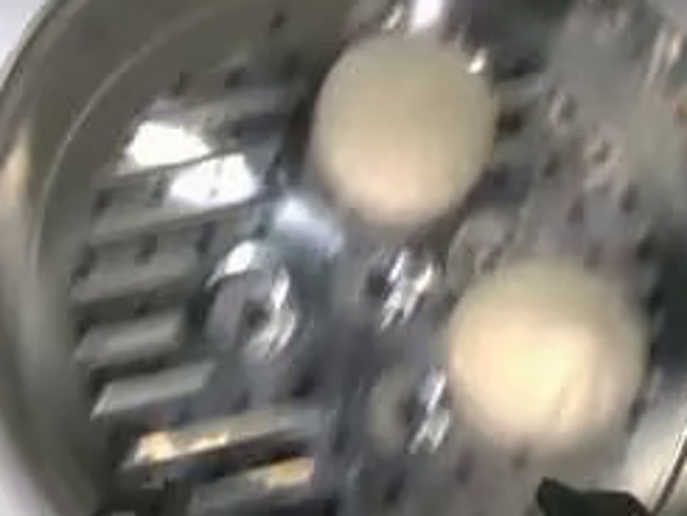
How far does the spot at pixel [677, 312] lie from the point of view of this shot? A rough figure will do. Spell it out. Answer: fifteen inches
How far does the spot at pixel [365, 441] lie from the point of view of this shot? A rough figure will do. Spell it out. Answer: fifteen inches
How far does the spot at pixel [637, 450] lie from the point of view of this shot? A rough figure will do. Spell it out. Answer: fifteen inches
